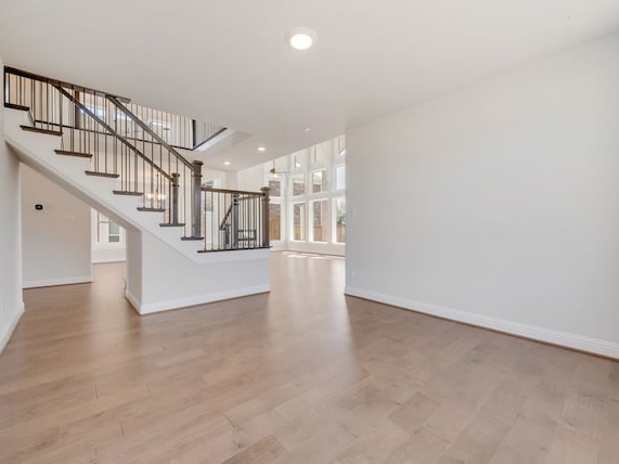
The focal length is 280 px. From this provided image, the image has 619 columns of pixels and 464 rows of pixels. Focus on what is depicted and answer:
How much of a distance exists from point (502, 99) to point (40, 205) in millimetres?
7762

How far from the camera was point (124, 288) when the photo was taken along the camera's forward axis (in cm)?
520

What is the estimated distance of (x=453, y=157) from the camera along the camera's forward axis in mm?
3570

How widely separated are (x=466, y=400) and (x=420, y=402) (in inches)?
13.0

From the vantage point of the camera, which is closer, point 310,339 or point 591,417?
point 591,417

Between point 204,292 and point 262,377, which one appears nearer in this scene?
point 262,377

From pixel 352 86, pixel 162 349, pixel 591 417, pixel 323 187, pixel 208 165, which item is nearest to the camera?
pixel 591 417

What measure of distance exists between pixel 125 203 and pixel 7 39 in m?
1.81

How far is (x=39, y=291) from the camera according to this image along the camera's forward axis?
504 cm

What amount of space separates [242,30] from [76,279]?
6.03 metres

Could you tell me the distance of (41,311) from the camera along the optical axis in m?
3.85

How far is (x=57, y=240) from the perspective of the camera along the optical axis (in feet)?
18.3

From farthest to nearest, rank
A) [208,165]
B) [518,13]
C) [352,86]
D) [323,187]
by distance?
[323,187] > [208,165] > [352,86] > [518,13]

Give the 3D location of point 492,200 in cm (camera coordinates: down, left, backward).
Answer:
(-36, -205, -328)

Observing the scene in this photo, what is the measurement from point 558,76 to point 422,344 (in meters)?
2.93

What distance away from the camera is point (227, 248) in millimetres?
4659

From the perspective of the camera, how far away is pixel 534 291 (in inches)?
119

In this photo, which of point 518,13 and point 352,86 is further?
point 352,86

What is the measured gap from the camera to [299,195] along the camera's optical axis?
1216 centimetres

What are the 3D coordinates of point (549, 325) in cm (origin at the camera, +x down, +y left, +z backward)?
(94, -240, -295)

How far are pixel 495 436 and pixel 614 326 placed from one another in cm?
193

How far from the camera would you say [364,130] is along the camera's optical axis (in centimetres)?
454

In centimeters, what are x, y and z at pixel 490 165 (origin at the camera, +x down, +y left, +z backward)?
(-75, -203, -328)
